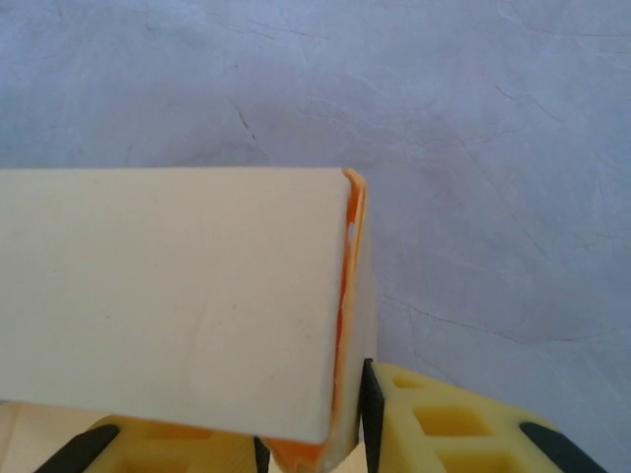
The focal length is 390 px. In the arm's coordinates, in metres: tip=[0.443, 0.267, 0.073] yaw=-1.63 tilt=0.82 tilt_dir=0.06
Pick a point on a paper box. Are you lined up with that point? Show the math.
Paper box: pixel (178, 297)
Spot straight below the gripper: (317, 383)
Offset right in the picture ≈ -0.018 m
Offset up in the picture ≈ 0.013 m
Picture right, in the arm's axes = (cos(yaw), sin(yaw)) = (cos(-1.63), sin(-1.63)) = (-0.059, -0.998)
Picture up, in the arm's axes = (-sin(yaw), cos(yaw)) = (0.998, -0.059)
Move = offset right * picture right + offset up * picture up = -0.018 * (-0.059, -0.998) + 0.013 * (0.998, -0.059) = (0.014, 0.017) m
New position = tip + move = (0.443, 0.267) + (0.014, 0.017) = (0.457, 0.284) m
Distance to move = sqrt(0.014^2 + 0.017^2) = 0.022 m
Lined up (within 0.02 m)? 0.022 >= 0.02, so no
